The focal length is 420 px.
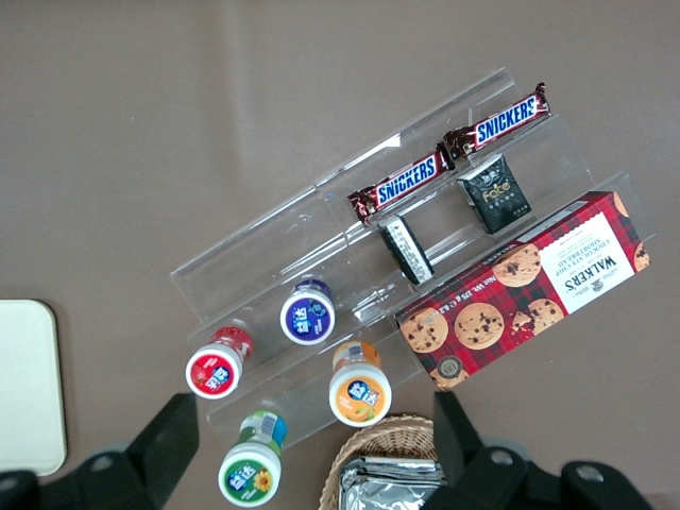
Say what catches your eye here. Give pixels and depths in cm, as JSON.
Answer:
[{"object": "round tubs", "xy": [308, 317], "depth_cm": 40.1}]

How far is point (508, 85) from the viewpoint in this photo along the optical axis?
1.829ft

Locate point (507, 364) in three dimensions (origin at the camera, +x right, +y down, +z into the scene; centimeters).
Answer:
(23.0, 16.2, 60.5)

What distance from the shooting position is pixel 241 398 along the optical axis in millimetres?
535

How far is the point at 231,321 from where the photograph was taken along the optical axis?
1.785 feet

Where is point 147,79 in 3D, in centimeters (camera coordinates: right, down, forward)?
(-25.9, -22.5, 55.2)

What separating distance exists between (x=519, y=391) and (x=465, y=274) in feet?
0.919

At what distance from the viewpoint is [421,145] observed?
56.5 centimetres

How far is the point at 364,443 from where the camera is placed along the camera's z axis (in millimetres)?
607

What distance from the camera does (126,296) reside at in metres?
0.584

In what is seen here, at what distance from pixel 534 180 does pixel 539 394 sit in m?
0.309

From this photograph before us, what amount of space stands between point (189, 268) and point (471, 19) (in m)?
0.497

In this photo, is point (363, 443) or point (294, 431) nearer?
point (294, 431)

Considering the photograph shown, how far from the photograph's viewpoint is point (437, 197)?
1.897ft

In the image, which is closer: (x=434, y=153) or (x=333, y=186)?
(x=434, y=153)

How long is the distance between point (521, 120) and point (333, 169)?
23.7 cm

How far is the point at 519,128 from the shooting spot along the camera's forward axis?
0.461 metres
